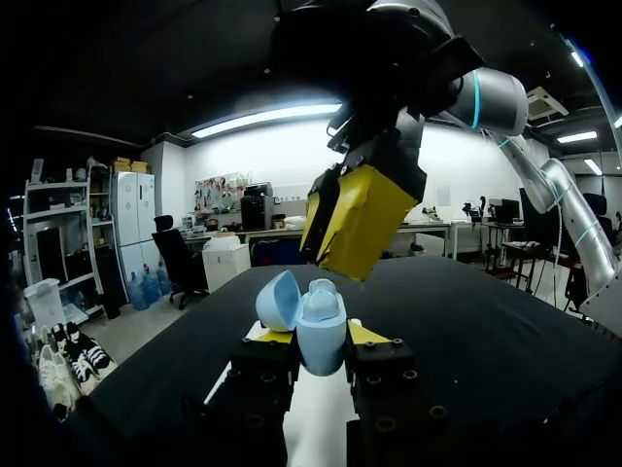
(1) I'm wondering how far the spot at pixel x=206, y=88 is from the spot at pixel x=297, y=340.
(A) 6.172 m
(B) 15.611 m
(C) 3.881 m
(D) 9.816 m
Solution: (C)
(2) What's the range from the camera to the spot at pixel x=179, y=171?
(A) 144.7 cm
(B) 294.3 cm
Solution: (B)
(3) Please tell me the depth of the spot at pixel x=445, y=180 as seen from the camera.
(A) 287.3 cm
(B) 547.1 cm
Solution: (A)
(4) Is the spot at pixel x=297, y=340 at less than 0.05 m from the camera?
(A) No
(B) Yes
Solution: (A)
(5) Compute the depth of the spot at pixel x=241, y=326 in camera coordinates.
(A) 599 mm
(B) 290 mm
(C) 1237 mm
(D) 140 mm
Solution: (B)
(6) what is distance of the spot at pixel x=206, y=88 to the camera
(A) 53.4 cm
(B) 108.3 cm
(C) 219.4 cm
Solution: (C)
